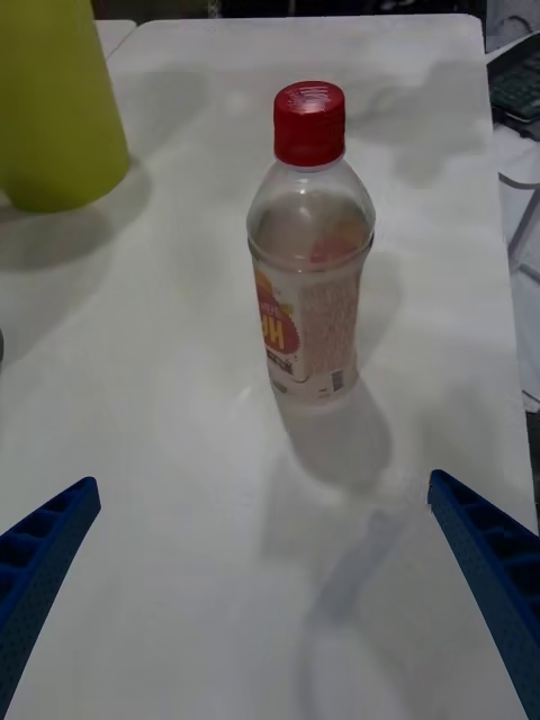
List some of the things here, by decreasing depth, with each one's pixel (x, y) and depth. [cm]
1. black keyboard: [514, 75]; 86.4 cm
2. green container: [63, 146]; 45.1 cm
3. plastic bottle: [311, 219]; 20.6 cm

